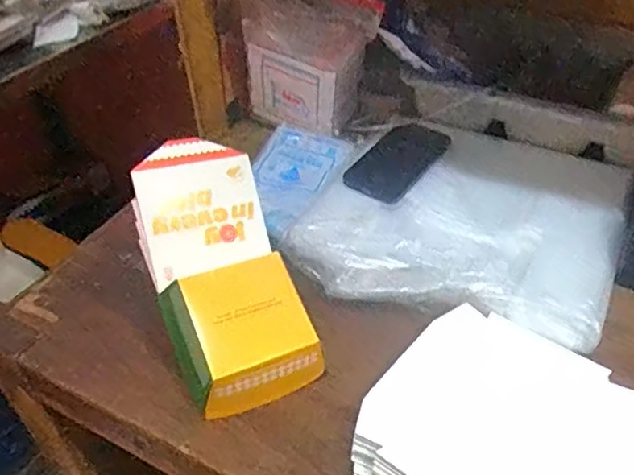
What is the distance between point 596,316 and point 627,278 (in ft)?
0.195

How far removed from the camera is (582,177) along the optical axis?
26.80 inches

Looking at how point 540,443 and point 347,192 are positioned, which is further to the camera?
point 347,192

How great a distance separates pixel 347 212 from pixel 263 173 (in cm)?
11.9

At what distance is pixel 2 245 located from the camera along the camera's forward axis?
1.348 metres

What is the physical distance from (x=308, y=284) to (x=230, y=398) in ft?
0.523

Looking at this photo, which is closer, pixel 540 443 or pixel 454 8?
pixel 540 443

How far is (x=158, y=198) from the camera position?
1.723 feet

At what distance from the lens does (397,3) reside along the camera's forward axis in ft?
2.180

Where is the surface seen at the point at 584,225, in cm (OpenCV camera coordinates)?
(28.4, -1.2, 63.3)

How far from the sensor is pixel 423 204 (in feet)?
2.199

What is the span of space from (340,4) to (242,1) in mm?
110

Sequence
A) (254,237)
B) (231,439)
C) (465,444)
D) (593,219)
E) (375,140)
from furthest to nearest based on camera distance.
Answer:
(375,140) > (593,219) > (254,237) > (231,439) > (465,444)

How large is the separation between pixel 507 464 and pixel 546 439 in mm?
40

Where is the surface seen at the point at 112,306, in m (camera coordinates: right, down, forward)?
(-0.204, 0.069, 0.607)

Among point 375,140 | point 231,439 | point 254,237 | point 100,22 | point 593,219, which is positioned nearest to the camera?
point 231,439

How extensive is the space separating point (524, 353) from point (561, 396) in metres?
0.046

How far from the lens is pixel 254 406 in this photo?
49.5 centimetres

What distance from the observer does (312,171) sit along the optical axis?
2.354ft

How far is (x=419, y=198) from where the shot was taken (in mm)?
679

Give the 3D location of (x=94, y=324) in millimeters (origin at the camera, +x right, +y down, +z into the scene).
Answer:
(-218, 86, 598)

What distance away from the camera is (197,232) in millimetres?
537

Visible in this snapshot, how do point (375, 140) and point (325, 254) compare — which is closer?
point (325, 254)
